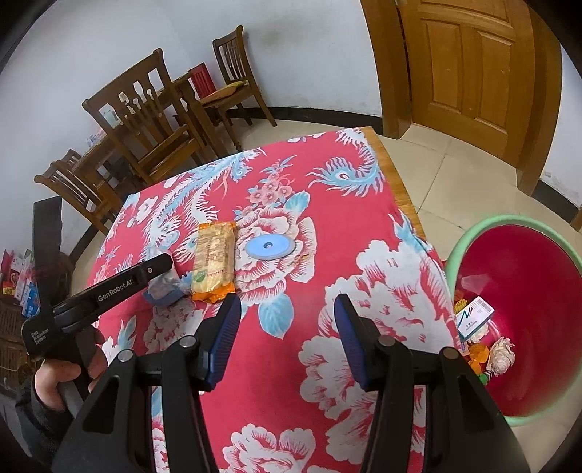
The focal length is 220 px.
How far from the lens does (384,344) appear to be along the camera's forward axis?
0.07m

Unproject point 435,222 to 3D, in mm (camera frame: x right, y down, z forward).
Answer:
(591, -74, 762)

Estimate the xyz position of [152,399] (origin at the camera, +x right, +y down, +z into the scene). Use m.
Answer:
(-0.139, 0.162, 0.153)

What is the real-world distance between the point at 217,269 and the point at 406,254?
0.17m

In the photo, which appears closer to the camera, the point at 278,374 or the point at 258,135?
the point at 278,374

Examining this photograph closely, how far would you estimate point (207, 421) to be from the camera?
0.13 m

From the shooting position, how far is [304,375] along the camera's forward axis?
143 mm

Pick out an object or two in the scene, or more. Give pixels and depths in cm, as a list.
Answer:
- pale blue round disc (269,246): 22.5 cm
- orange snack packet (215,258): 20.9 cm
- tablecloth (327,225): 21.8 cm

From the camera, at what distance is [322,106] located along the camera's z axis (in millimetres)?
1334

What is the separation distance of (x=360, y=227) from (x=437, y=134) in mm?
1361

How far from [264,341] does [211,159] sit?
4.010 ft

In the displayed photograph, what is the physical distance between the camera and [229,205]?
28.6 cm

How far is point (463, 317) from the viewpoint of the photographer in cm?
28.0

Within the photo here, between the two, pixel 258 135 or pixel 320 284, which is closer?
pixel 320 284

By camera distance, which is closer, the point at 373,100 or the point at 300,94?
the point at 373,100

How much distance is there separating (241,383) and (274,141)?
159.1 cm

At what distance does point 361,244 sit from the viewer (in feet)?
0.64

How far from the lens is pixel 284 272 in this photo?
0.661 feet
